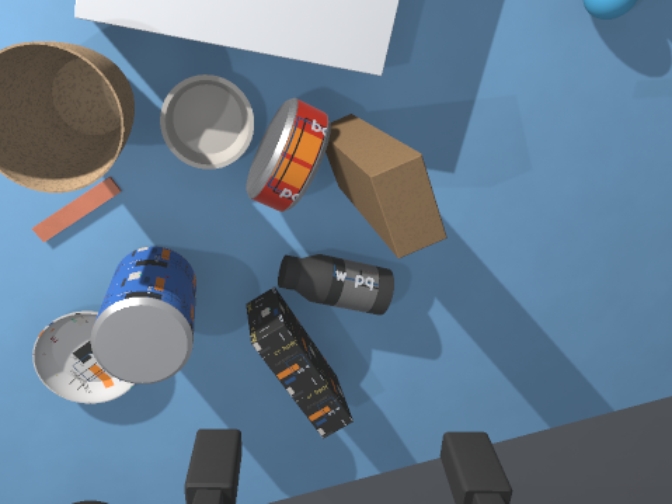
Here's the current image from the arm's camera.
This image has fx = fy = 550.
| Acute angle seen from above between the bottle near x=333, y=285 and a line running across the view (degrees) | 18 |
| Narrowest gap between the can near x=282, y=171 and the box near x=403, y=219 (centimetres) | 0.4 |
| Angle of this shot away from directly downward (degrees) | 25 |
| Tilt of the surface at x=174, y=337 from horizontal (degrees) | 0 |
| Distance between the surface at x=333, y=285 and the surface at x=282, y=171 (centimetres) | 12.9 |
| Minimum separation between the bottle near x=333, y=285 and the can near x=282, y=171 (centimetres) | 5.2 |
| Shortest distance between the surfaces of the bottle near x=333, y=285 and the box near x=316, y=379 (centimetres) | 1.0 |
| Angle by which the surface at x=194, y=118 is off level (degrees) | 0 |
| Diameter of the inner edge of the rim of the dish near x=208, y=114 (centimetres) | 6.6 |
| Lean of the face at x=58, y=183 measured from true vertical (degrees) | 1 |
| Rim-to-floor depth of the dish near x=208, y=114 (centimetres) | 1.8 |
